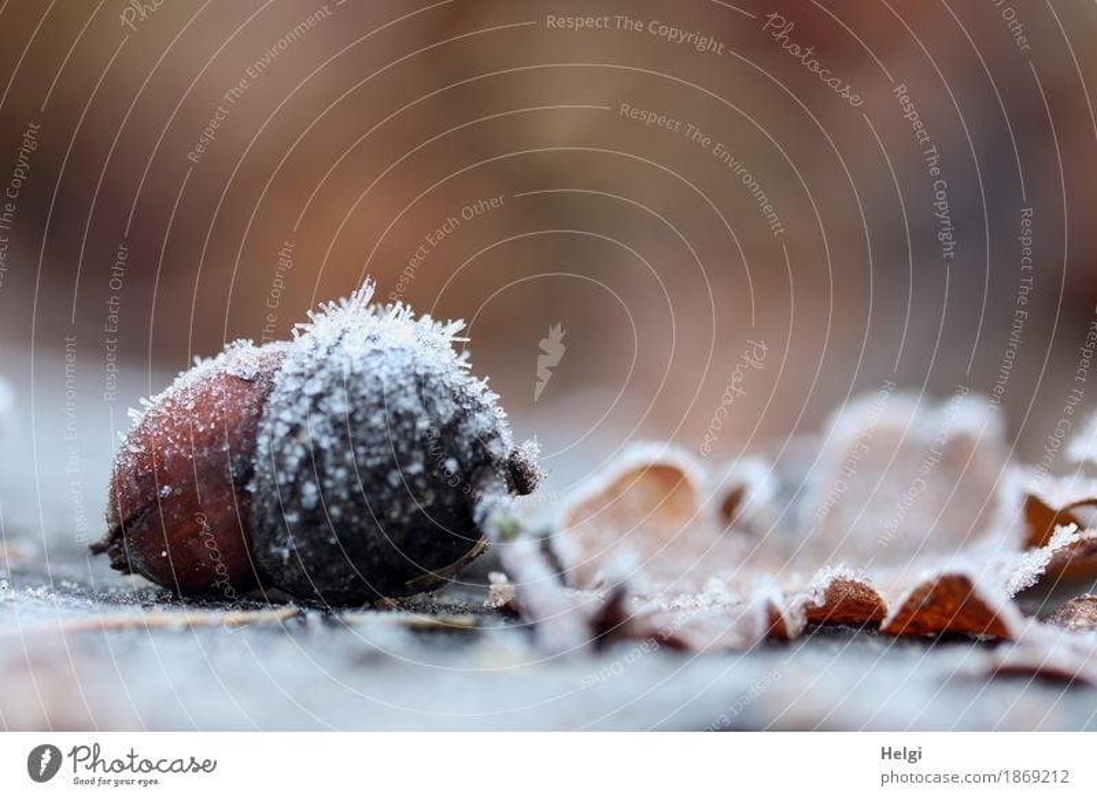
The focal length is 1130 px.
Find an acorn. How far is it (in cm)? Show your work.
Location: (318, 463)
Opposite edges: (109, 513), (503, 422)
Span in the image = √((503 - 109)² + (513 - 422)²) = 404 px
Actual span ≈ 2.2 cm
Distance = focal length · actual span / span in the image = 1130 · 2.2 / 404 = 6.2 cm
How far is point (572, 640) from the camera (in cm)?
5.8
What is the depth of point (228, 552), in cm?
6.2
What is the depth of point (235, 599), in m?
0.064
